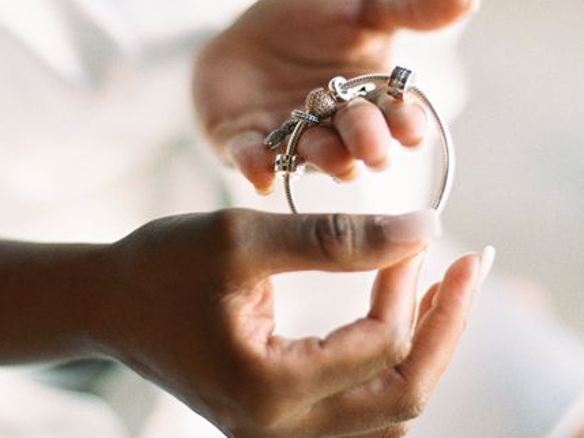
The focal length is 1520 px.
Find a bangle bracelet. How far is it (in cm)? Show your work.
Location: (332, 104)
Edges: (267, 135), (443, 121)
Size in the image = √((443 − 267)² + (135 − 121)²) = 177 px
Real size ≈ 6.3 cm
Depth = focal length × real size / size in the image = 1520 × 6.3 / 177 = 54.1 cm
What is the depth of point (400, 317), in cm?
49.6
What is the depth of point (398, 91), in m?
0.539
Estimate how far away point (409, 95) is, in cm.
55.1
